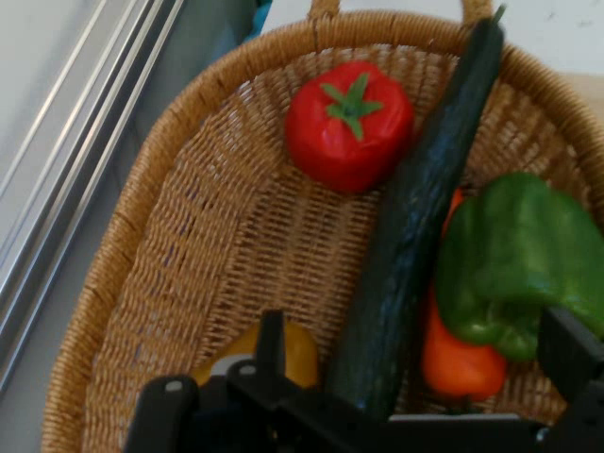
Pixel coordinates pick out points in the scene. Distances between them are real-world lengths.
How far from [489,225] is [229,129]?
0.593 ft

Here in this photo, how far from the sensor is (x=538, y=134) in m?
0.335

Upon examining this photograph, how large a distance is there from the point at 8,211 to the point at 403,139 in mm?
318

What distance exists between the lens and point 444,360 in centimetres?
28.4

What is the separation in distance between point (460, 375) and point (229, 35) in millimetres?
594

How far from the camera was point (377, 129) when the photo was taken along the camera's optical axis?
12.74 inches

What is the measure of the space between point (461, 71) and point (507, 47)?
4.4 centimetres

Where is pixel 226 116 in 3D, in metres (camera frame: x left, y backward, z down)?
(0.048, -0.365, -0.070)

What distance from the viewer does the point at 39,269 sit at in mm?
455

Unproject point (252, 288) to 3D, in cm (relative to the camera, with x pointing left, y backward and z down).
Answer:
(3.1, -35.4, 3.9)

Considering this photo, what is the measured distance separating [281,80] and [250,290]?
13.7 cm

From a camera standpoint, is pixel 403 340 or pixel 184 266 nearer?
pixel 403 340

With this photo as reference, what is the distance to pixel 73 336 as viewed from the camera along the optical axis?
286 millimetres

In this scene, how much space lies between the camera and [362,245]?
0.360 meters

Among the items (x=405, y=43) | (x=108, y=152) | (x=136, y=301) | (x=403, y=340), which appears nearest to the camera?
(x=403, y=340)

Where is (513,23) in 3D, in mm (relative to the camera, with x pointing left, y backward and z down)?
(-165, -450, -159)

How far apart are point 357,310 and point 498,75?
16.5cm

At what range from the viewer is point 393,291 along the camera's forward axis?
28.8 centimetres

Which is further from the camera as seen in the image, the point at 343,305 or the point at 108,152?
the point at 108,152

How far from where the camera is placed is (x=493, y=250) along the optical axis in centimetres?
25.9

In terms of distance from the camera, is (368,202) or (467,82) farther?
(368,202)

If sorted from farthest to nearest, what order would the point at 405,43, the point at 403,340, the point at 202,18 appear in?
the point at 202,18 > the point at 405,43 > the point at 403,340

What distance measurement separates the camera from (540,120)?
33.2cm
